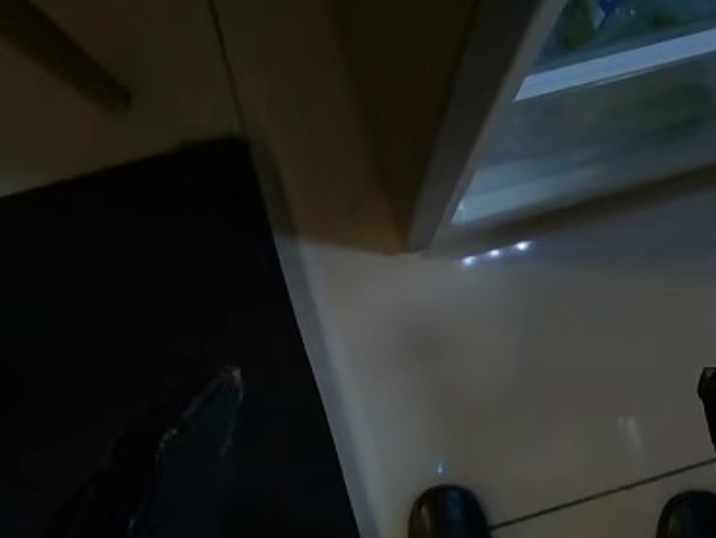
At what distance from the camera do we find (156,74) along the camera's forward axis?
0.716m

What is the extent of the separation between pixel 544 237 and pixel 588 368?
12.2 cm

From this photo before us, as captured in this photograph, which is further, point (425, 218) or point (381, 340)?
point (381, 340)

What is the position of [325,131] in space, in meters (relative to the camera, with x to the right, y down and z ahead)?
(-0.028, -0.122, 0.703)

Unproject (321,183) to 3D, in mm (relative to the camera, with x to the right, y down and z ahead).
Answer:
(-31, -75, 697)

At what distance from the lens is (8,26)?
561 millimetres

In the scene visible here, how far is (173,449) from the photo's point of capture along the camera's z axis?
0.286ft

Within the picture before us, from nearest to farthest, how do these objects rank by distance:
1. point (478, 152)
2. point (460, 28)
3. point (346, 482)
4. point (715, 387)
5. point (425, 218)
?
point (715, 387), point (460, 28), point (478, 152), point (425, 218), point (346, 482)

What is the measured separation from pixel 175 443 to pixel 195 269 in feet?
2.013

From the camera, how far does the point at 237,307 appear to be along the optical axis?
0.684 meters

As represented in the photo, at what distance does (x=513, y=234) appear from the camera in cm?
68.9

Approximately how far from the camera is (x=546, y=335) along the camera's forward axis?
67.8 cm

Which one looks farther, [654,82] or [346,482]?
[346,482]

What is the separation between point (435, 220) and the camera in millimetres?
555

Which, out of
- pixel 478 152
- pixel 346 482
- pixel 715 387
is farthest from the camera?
pixel 346 482

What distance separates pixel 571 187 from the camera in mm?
616

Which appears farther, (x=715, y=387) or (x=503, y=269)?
(x=503, y=269)

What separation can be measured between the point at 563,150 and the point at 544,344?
187mm

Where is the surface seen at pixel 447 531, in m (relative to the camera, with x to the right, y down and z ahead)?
(0.075, 0.220, 0.639)

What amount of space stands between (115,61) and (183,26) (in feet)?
0.223

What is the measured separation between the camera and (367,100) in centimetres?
68.8

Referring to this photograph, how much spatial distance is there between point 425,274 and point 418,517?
20.9 cm

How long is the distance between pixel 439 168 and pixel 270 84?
0.347 metres
